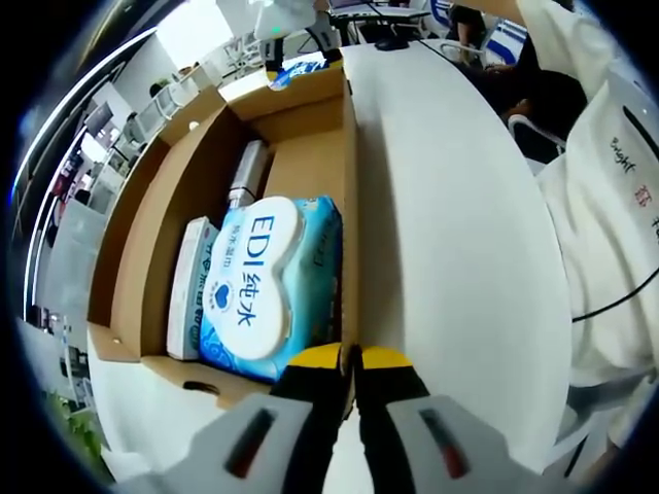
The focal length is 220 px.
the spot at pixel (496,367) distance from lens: 12.7 cm.
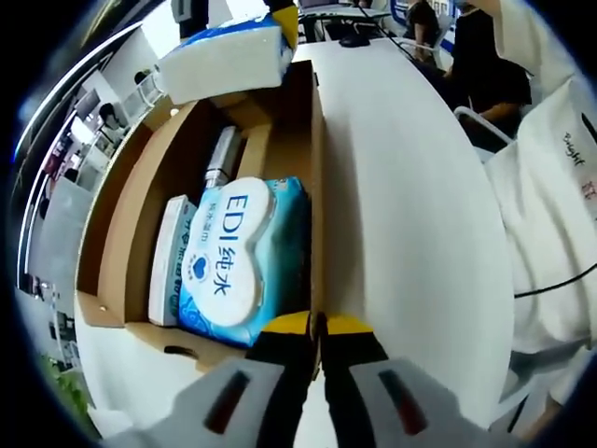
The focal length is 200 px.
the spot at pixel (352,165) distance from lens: 20.9 cm.
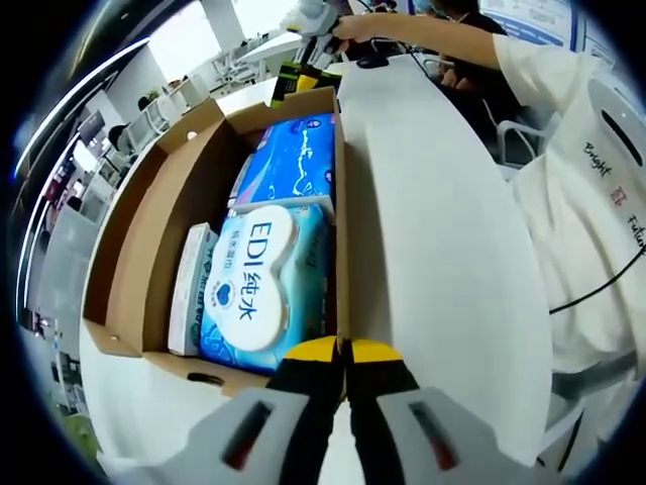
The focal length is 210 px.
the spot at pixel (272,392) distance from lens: 6.4 cm.
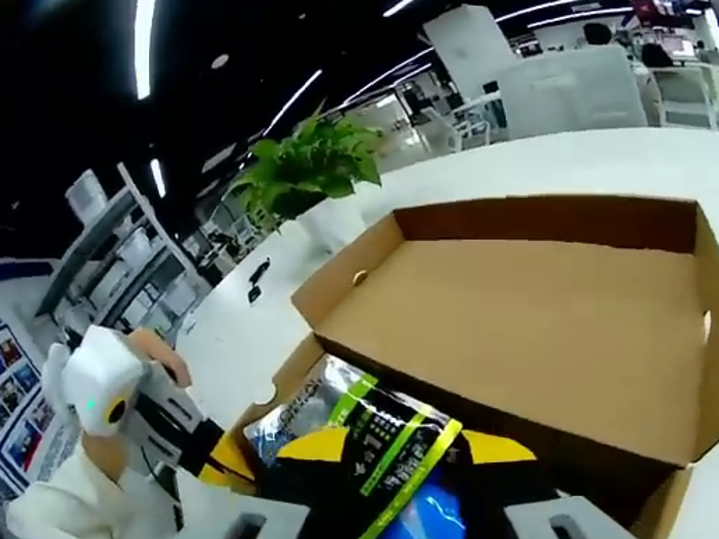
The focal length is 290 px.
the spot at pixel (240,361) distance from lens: 55.1 cm.
